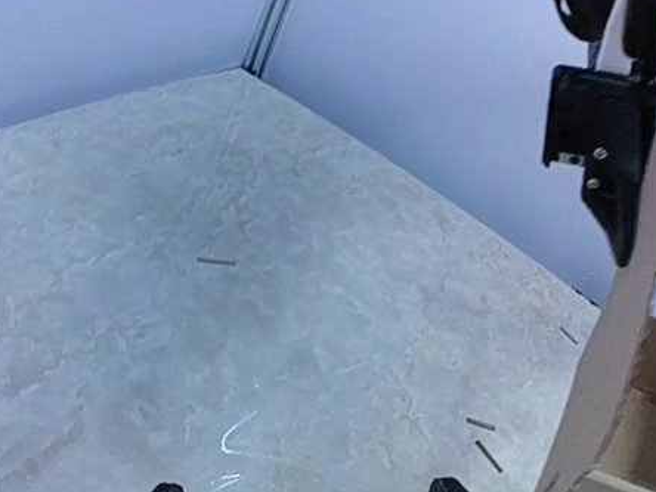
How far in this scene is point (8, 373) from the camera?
11.58 inches

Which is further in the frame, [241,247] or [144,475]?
[241,247]

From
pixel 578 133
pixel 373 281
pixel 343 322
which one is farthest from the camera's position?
pixel 373 281

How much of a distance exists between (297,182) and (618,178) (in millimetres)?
426

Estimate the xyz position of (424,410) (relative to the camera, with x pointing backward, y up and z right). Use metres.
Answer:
(-0.419, -0.137, 0.082)

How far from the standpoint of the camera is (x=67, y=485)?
0.855 feet

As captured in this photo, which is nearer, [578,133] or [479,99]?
[578,133]

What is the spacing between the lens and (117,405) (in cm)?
31.5

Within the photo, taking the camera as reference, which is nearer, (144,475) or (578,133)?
(578,133)

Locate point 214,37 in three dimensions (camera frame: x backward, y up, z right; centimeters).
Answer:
(-74.7, 32.1, -17.1)

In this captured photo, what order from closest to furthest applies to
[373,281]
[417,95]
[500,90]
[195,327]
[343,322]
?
[195,327], [343,322], [373,281], [500,90], [417,95]

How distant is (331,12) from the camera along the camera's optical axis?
781 millimetres

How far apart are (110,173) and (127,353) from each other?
0.218 m

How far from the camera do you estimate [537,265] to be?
69.7cm

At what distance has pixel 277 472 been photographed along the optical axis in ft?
1.071

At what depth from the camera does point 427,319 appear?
1.681 ft

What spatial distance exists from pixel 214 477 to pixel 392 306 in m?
0.256

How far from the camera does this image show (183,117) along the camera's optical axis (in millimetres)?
626

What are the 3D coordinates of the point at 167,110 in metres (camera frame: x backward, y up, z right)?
(-0.625, 0.173, -0.202)

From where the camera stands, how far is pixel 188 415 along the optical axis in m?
0.332

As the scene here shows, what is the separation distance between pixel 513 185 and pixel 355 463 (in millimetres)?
534

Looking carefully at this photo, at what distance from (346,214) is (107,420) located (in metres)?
0.368

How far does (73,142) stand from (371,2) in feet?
1.619
